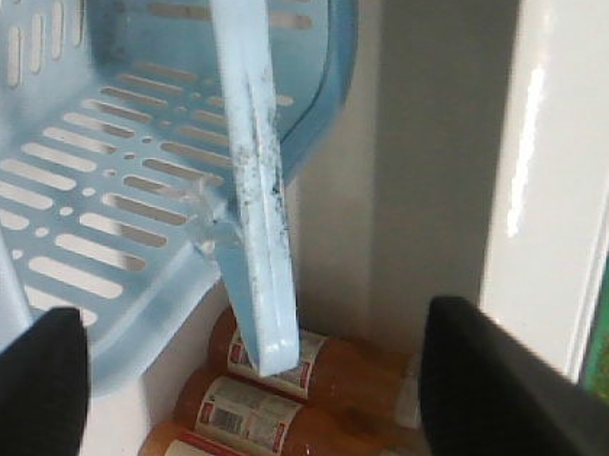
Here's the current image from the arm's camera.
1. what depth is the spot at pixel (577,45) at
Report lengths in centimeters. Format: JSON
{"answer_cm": 17.7}
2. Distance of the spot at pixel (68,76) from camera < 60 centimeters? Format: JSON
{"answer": true}
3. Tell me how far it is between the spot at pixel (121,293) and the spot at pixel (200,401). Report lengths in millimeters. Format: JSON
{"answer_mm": 359}
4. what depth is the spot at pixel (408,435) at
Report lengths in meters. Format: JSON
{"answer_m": 0.590}
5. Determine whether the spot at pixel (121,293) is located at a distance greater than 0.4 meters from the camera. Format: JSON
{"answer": false}
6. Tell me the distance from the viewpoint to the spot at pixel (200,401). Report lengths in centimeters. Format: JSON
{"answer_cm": 62.5}
